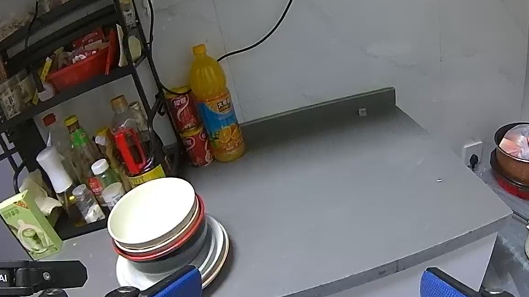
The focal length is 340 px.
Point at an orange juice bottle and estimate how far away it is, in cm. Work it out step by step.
Position in the image: (207, 80)
Opposite edges: (197, 107), (231, 98)
Span in pixels = sqrt((231 - 197)^2 + (107 - 98)^2) = 35 px
Physical span: about 7.6 cm
Depth = focal length * physical span / span in pixels = 340 * 7.6 / 35 = 73.8 cm
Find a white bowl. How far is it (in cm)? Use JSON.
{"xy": [149, 214], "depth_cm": 49.9}
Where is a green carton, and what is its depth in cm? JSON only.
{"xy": [19, 212], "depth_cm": 52.8}
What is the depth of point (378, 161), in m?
0.693
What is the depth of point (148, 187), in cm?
51.6
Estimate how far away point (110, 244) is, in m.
0.616
